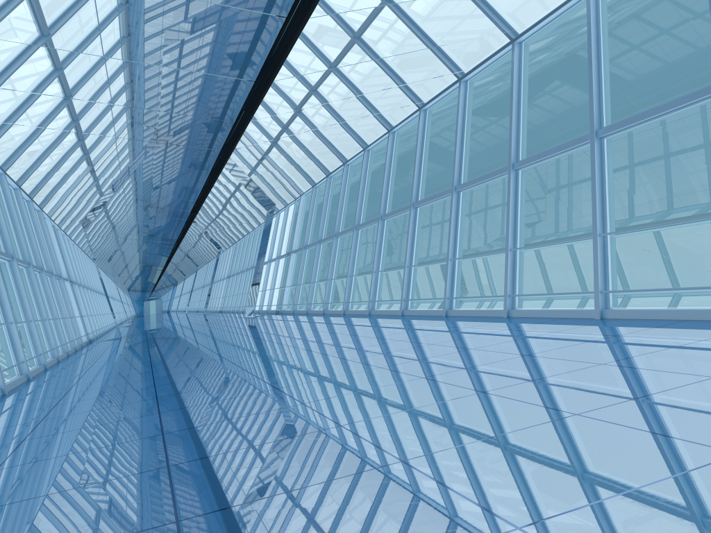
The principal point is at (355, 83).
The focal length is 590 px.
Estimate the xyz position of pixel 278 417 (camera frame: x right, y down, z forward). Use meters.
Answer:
(-0.53, 2.33, 4.09)

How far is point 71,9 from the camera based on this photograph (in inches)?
249

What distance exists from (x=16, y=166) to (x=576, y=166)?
135 ft

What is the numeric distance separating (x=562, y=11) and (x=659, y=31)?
166 ft

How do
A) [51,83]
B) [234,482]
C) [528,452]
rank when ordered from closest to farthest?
[528,452], [234,482], [51,83]

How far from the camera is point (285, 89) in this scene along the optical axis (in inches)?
343

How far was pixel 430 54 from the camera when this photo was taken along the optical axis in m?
9.51

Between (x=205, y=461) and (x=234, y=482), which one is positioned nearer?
(x=234, y=482)

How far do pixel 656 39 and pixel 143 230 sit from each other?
47704 mm

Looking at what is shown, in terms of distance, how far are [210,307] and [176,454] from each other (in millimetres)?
39812

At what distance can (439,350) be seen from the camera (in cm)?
621

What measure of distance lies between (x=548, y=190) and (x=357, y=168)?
1552cm

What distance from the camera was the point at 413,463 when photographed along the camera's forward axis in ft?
8.82

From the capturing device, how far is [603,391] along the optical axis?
350 centimetres

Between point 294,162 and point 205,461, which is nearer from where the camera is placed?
point 205,461

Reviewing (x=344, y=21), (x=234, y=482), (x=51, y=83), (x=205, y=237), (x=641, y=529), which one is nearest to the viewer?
(x=641, y=529)

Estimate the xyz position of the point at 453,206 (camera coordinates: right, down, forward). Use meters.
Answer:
(1.88, 2.36, 11.26)

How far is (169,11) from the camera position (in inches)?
246

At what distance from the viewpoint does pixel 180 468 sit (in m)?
3.16

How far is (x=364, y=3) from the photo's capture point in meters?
6.45

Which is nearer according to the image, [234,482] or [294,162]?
[234,482]

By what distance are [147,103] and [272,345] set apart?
4402 mm

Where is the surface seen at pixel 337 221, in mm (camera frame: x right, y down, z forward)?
(-583, 4388, 18638)
